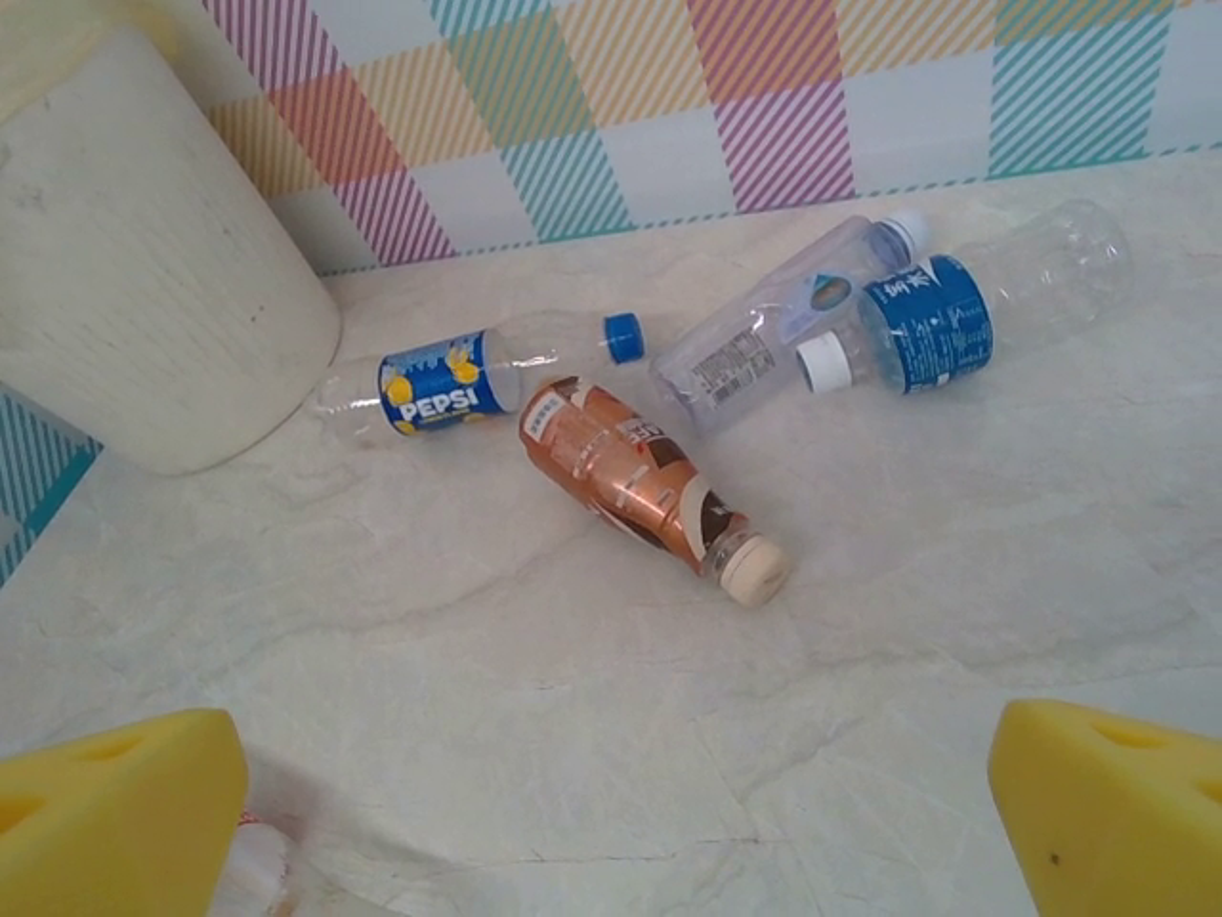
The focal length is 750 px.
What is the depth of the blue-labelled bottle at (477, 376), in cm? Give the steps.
Actual size ≈ 5.2 cm
Edge pixels: (467, 335), (488, 415)
Size in the image = √((488 - 467)² + (415 - 335)²) = 83 px
Distance from the camera = focal length × actual size / size in the image = 750 × 5.2 / 83 = 47.0 cm
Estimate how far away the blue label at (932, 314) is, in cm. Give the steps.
Actual size ≈ 5.8 cm
Edge pixels: (914, 268), (956, 375)
Size in the image = √((956 - 914)² + (375 - 268)²) = 115 px
Distance from the camera = focal length × actual size / size in the image = 750 × 5.8 / 115 = 37.8 cm
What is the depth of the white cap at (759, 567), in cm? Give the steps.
Actual size ≈ 3.3 cm
Edge pixels: (733, 598), (778, 546)
Size in the image = √((778 - 733)² + (598 - 546)²) = 69 px
Distance from the camera = focal length × actual size / size in the image = 750 × 3.3 / 69 = 35.9 cm
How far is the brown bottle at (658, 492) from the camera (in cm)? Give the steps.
Actual size ≈ 16.5 cm
Edge pixels: (531, 402), (783, 581)
Size in the image = √((783 - 531)² + (581 - 402)²) = 309 px
Distance from the camera = focal length × actual size / size in the image = 750 × 16.5 / 309 = 40.0 cm
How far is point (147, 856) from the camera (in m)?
0.076
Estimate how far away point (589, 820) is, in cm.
33.7
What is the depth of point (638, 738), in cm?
35.2
